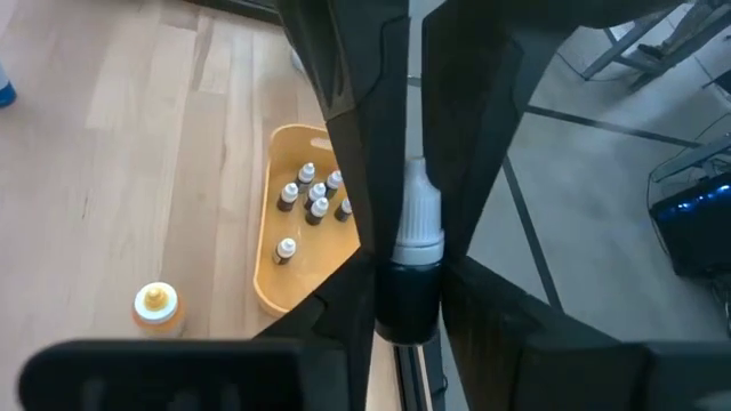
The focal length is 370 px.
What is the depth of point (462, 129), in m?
0.092
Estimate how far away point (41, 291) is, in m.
0.317
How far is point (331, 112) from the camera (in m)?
0.093
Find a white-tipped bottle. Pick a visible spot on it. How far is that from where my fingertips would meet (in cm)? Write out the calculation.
Where the fingertips would meet: at (401, 264), depth ≈ 10.9 cm
White-tipped bottle: at (417, 217), depth ≈ 9.1 cm
Forward = object depth − fingertip depth = 9.1 − 10.9 = -1.8 cm
Right of the fingertips ≈ 0.2 cm
Down from the fingertips ≈ -1.5 cm
Straight-line distance = √(forward² + right² + down²) = √((-1.8)² + 0.2² + (-1.5)²) = 2.4 cm
